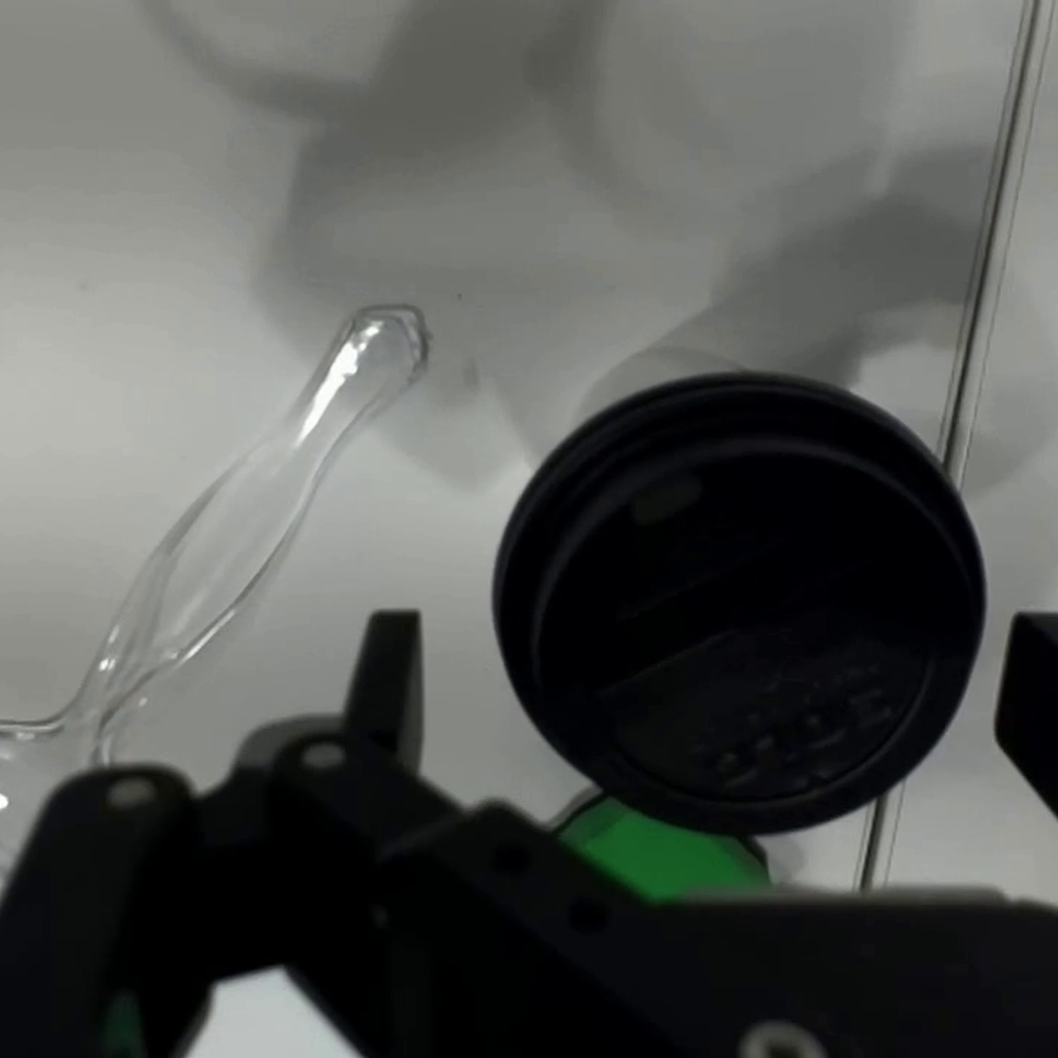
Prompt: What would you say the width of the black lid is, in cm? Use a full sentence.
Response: The physical width of the black lid comes out to 7.4 cm.

